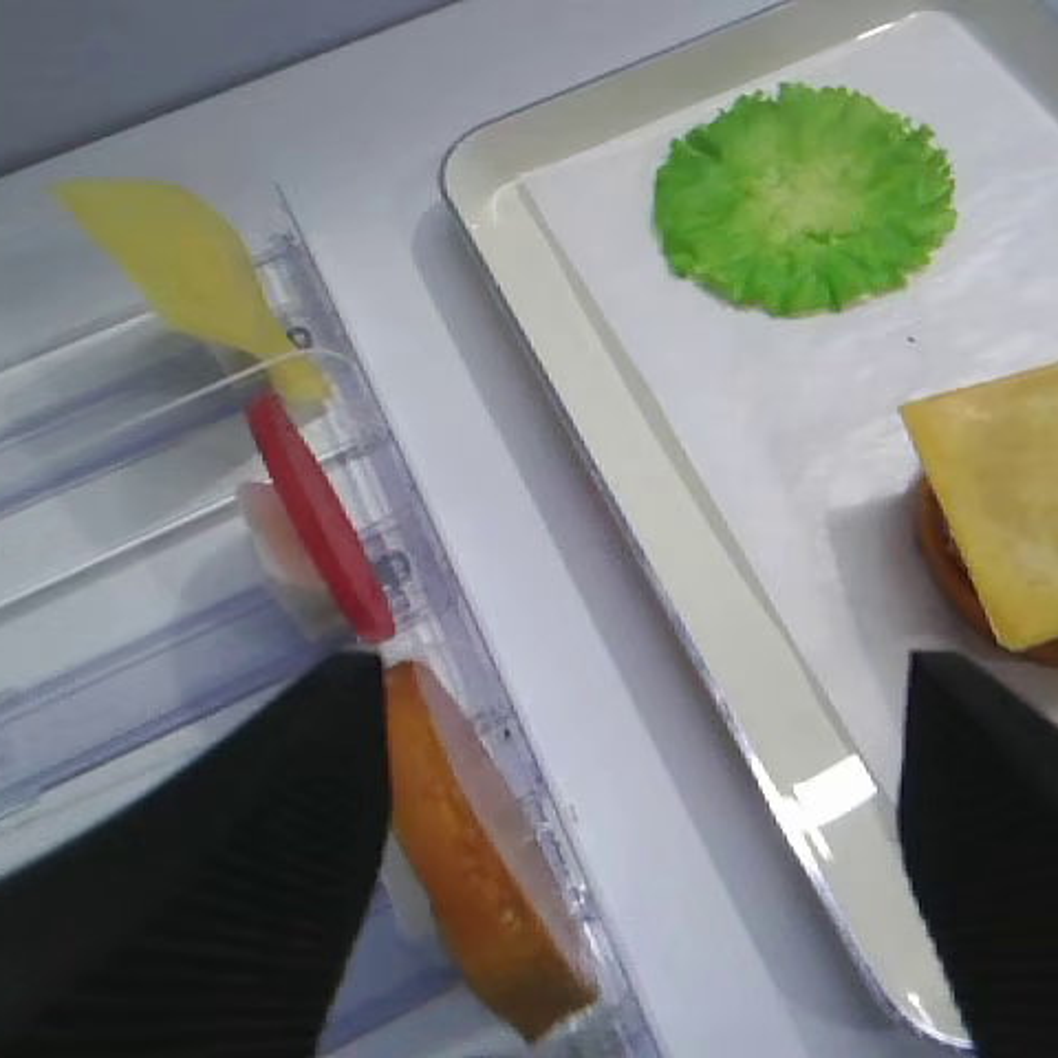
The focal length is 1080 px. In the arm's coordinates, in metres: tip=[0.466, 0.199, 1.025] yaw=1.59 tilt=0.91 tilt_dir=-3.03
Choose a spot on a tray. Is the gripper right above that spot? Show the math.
Tray: pixel (823, 759)
Where the gripper would land: (727, 955)
Error right in the image ≈ 0.031 m
Error up in the image ≈ 0.050 m
Image right, in the arm's axes = (cos(yaw), sin(yaw)) = (cos(1.59), sin(1.59)) = (-0.019, 1.000)
Image up, in the arm's axes = (-sin(yaw), cos(yaw)) = (-1.000, -0.019)
Move = error right × image right + error up × image up = 0.031 × (-0.019, 1.000) + 0.050 × (-1.000, -0.019) = (-0.051, 0.030) m
Target = tip + move = (0.466, 0.199) + (-0.051, 0.030) = (0.415, 0.229) m
Distance to move = √((-0.051)² + 0.030²) = 0.059 m
Lined up (within 0.02 m)? 0.059 ≥ 0.02, so no
